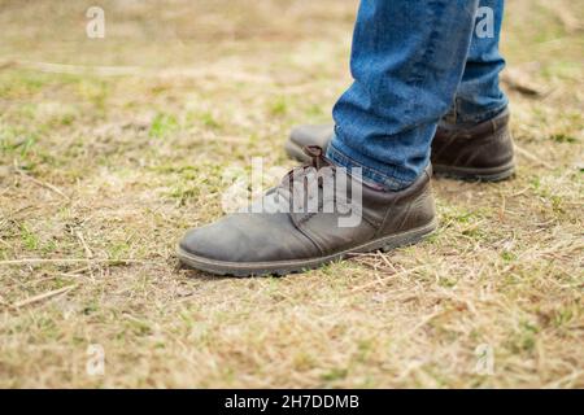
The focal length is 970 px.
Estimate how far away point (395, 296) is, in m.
1.01
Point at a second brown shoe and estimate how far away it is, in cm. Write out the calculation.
Pixel: (448, 148)
Opposite edges: (290, 140), (513, 151)
Size in pixels = √((513 - 290)² + (151 - 140)²) = 223 px
Actual size ≈ 29.6 cm
Distance from the camera = focal length × actual size / size in pixels = 970 × 29.6 / 223 = 128.8 cm
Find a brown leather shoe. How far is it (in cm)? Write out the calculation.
Pixel: (310, 227)
Opposite edges: (178, 253), (432, 199)
Size in pixels = √((432 - 178)² + (253 - 199)²) = 260 px
Actual size ≈ 28.4 cm
Distance from the camera = focal length × actual size / size in pixels = 970 × 28.4 / 260 = 106.0 cm
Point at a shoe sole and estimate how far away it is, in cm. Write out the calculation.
Pixel: (301, 263)
Opposite edges: (184, 263), (434, 230)
Size in pixels = √((434 - 184)² + (263 - 230)²) = 252 px
Actual size ≈ 27.1 cm
Distance from the camera = focal length × actual size / size in pixels = 970 × 27.1 / 252 = 104.3 cm
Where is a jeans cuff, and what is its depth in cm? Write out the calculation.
Pixel: (366, 167)
Opposite edges: (328, 148), (408, 186)
Size in pixels = √((408 - 328)² + (186 - 148)²) = 89 px
Actual size ≈ 9.5 cm
Distance from the camera = focal length × actual size / size in pixels = 970 × 9.5 / 89 = 103.5 cm
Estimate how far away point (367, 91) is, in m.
1.00
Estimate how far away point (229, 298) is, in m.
1.00
